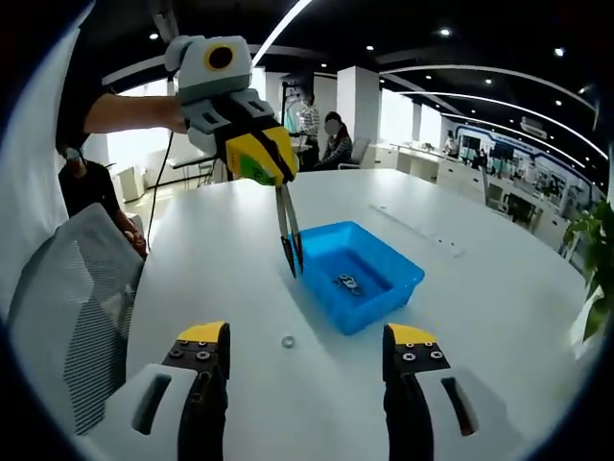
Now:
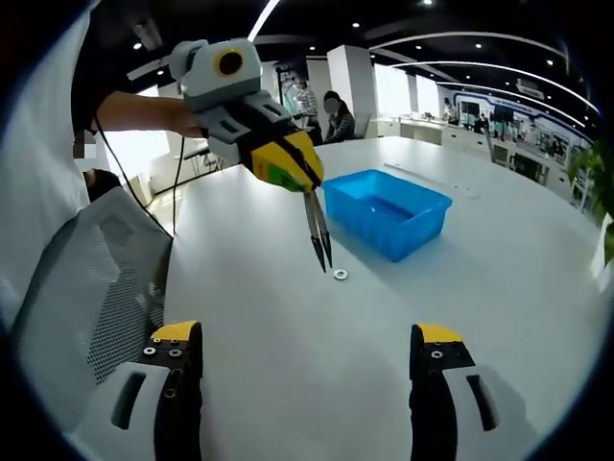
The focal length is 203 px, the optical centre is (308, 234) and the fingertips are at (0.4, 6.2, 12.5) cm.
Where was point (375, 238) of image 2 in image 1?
[331, 308]
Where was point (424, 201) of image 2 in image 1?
[396, 268]
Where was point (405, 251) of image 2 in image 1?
[361, 324]
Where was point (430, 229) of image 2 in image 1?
[393, 303]
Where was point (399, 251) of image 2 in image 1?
[352, 328]
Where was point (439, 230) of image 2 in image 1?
[406, 301]
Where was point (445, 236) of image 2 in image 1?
[412, 306]
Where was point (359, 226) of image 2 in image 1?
[318, 288]
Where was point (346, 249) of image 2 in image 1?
[300, 310]
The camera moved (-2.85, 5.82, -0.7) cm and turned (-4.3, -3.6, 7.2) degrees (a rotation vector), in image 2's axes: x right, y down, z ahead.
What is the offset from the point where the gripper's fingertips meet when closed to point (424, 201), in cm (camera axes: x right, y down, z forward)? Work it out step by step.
Match in image 1: (396, 268)
Lens distortion: too large to triangulate
Depth by eye: about 26.3 cm
Right of the camera: about 17.2 cm
Down from the camera: about -5.0 cm
Offset = (right, down, depth) - fingertips = (17.2, -5.0, 26.3) - (0.4, 6.2, 12.5) = (16.8, -11.2, 13.8) cm
Would the fingertips close on that exact spot? no
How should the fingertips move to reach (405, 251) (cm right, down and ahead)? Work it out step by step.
Match in image 1: (361, 324)
Lens distortion: too large to triangulate
Depth by eye: about 21.1 cm
Right of the camera: about 11.0 cm
Down from the camera: about 1.8 cm
Offset = (right, down, depth) - fingertips = (11.0, 1.8, 21.1) - (0.4, 6.2, 12.5) = (10.6, -4.4, 8.6) cm
Would the fingertips close on that exact spot? no
